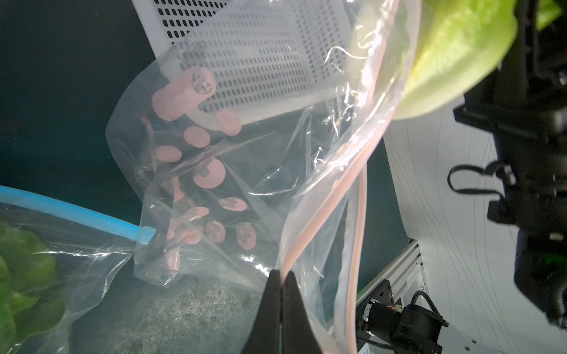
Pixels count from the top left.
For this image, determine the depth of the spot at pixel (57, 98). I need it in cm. It's about 23 cm away.
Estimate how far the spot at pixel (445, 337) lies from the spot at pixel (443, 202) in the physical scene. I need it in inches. Looks like 13 in.
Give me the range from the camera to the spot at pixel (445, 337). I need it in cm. Its depth is about 37 cm.
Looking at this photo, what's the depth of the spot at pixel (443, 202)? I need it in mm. Its depth is about 577 mm.
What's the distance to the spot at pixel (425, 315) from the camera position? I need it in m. I'd estimate 0.39 m.
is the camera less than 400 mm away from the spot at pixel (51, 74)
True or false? true
